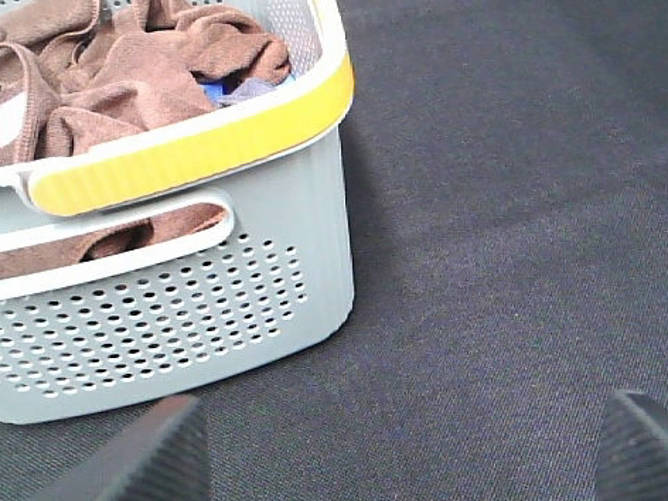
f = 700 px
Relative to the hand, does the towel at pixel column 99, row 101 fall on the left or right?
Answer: To bring the tool in line with the towel at pixel column 99, row 101, nudge it left.
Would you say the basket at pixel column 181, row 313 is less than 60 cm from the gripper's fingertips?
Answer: Yes.
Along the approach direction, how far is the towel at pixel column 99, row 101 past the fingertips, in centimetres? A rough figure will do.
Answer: The remaining forward travel before the fingers are even with the towel at pixel column 99, row 101 is 35 cm.
